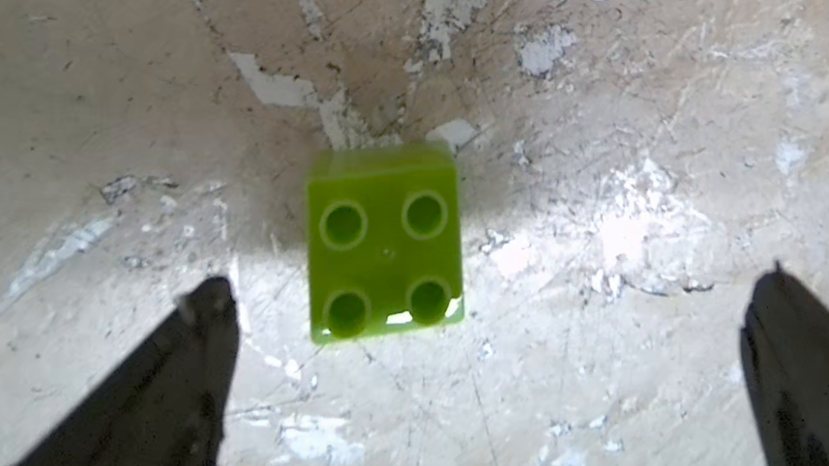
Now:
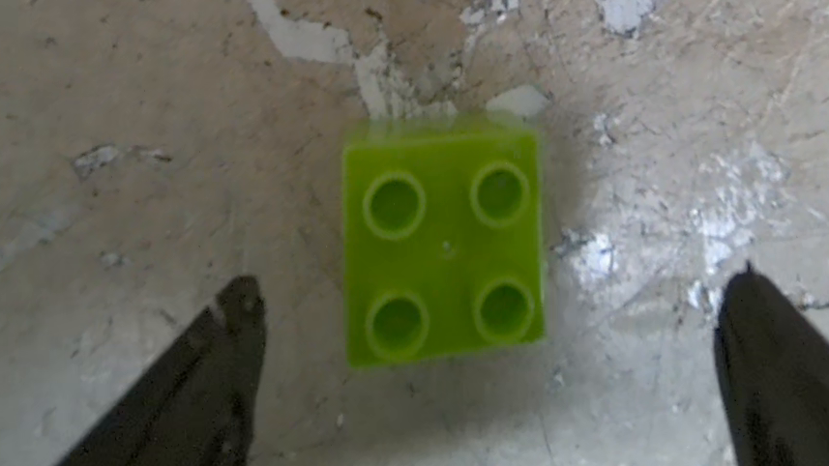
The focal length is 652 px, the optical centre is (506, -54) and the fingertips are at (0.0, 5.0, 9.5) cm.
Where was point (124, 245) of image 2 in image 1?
[143, 252]
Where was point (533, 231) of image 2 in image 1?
[454, 240]
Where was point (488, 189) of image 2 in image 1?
[415, 211]
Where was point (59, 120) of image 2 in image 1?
[90, 158]
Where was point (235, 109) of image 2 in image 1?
[226, 146]
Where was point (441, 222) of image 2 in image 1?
[380, 236]
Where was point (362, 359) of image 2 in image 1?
[321, 338]
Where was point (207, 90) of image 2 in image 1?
[203, 131]
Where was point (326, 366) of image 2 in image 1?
[300, 342]
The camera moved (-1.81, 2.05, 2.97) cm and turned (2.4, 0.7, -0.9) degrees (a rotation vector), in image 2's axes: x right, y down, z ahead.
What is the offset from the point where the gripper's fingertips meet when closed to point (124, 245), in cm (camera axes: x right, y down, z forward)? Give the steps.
Same point in image 1: (143, 252)
Lens distortion: small, but non-square pixels can throw off triangulation
Depth ≈ 11.1 cm
Right of the camera ≈ -6.5 cm
Down from the camera ≈ 4.8 cm
Offset = (right, down, depth) - fingertips = (-6.5, 4.8, 11.1) - (0.0, 5.0, 9.5) = (-6.5, -0.2, 1.6) cm
Between the fingers? no
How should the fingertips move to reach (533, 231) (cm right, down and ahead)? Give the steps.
Same point in image 1: (454, 240)
Lens distortion: small
Without the rotation = (454, 240) rotated by (-2.4, -0.7, 0.9) degrees = (440, 273)
Disparity in x = 440 - 533 = -93 px
Pixels from centre = 440 - 506 = -66 px
Depth = (focal length × move right - pixels from centre × move ahead) / disparity = (652 × (-1.81) - (-66) × 2.97) / (-93) = (-1180.12 - (-196.02)) / (-93) = -984.1 / (-93) = 10.6 cm
Right of the camera ≈ 0.4 cm
Down from the camera ≈ 4.3 cm
Offset = (right, down, depth) - fingertips = (0.4, 4.3, 10.6) - (0.0, 5.0, 9.5) = (0.4, -0.7, 1.1) cm
Between the fingers? maybe
